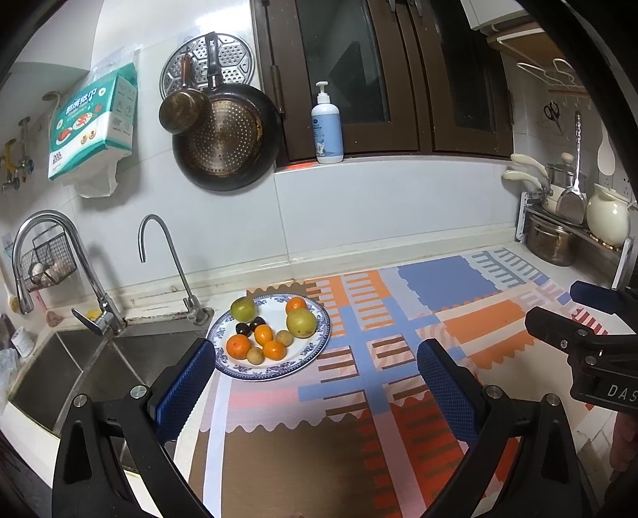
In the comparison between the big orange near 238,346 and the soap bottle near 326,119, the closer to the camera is the big orange.
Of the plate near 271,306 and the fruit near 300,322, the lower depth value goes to the fruit.
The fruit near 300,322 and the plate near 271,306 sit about 12.2 centimeters from each other.
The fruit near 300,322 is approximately 4.8 centimeters in width.
